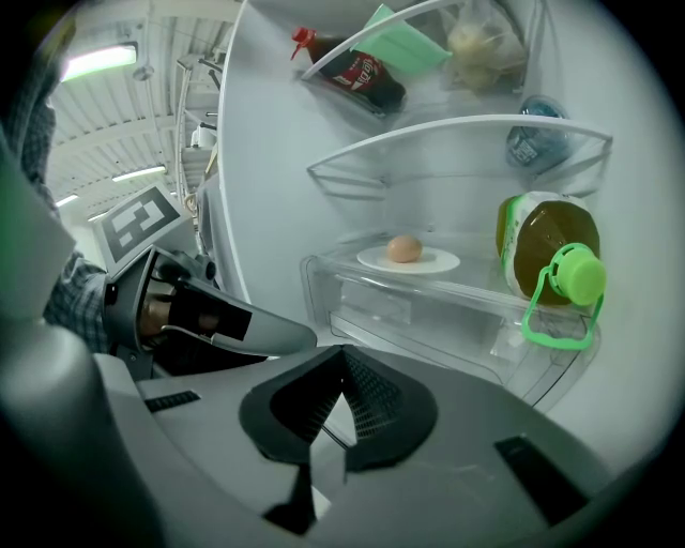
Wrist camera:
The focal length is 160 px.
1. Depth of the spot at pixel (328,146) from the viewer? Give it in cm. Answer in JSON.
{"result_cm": 28.1}
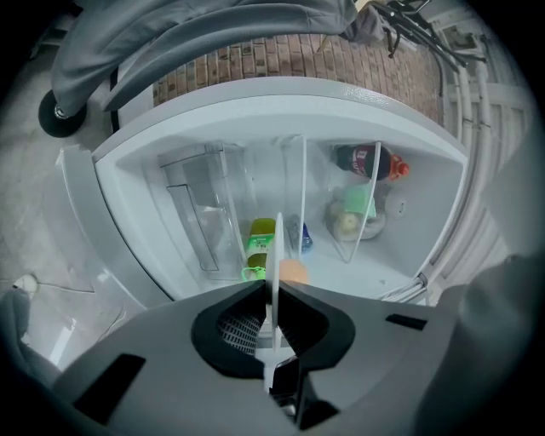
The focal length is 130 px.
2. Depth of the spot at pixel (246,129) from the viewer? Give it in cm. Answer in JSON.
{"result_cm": 15.5}
